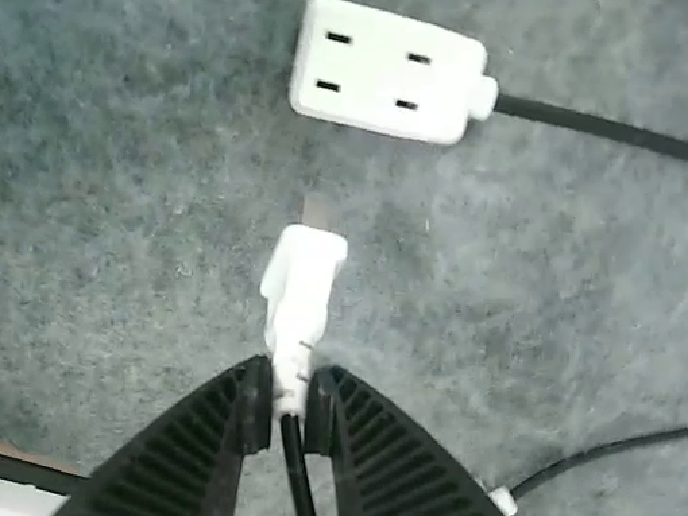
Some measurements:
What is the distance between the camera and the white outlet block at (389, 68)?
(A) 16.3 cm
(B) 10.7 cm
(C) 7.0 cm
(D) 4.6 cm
A

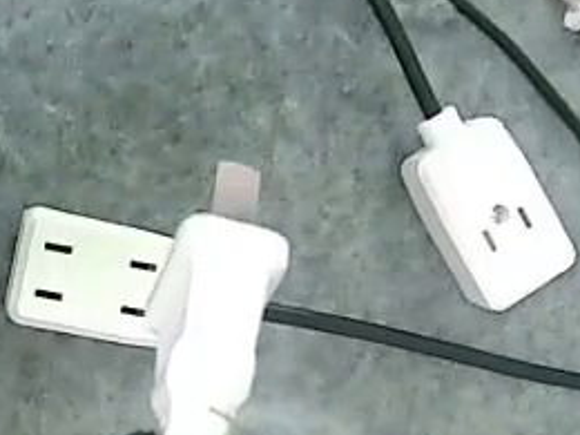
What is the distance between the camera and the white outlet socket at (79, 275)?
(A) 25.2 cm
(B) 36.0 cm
A

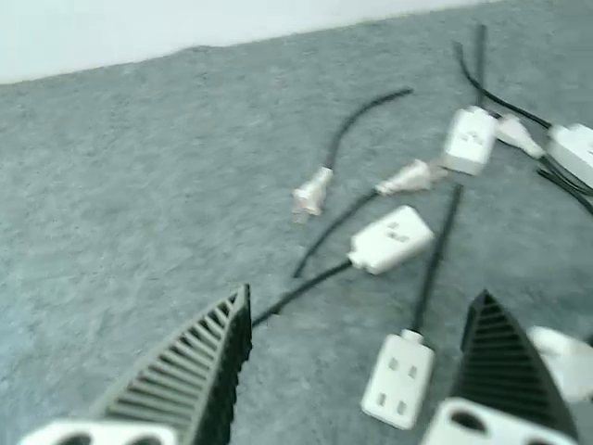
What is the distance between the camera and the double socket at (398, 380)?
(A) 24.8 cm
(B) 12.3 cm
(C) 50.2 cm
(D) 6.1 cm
A

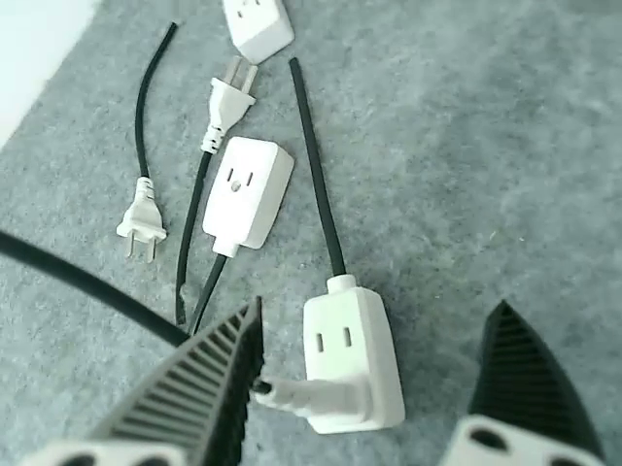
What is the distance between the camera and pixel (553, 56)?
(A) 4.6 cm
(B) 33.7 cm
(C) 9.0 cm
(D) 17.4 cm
D

